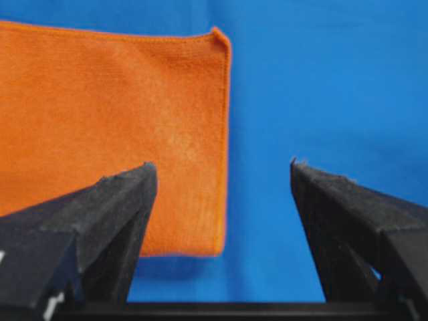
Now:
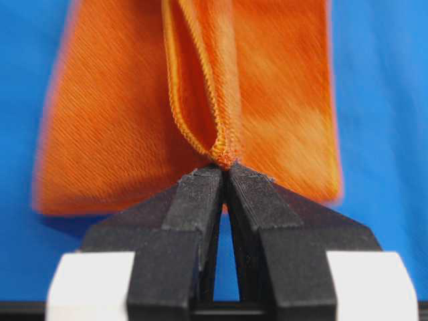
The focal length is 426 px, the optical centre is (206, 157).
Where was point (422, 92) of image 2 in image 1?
[249, 142]
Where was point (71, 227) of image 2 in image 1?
out of view
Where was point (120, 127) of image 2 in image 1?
out of view
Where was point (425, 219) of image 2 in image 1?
[240, 250]
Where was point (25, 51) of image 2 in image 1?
out of view
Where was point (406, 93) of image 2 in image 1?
[236, 142]
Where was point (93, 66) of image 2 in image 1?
out of view
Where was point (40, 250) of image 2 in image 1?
out of view
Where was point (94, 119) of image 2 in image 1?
out of view
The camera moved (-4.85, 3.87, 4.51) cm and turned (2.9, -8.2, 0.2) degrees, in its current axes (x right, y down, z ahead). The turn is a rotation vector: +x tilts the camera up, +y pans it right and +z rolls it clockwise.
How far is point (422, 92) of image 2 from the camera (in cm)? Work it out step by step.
In image 1: (249, 142)
Lens distortion: small
Corrected for the turn = (249, 142) rotated by (-2.9, 8.2, -0.2) degrees = (312, 163)
Shift in x = 312 − 422 = -110 px
Pixels from centre = 312 − 206 = 106 px
Depth = (focal length × move right − pixels from centre × move ahead) ÷ shift = (426 × (-4.85) − 106 × 4.51) ÷ (-110) = (-2066.1 − 478.06) ÷ (-110) = -2544.16 ÷ (-110) = 23.1 cm
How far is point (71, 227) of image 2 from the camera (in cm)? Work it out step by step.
In image 1: out of view, so can't triangulate
Estimated depth ≈ 20.4 cm
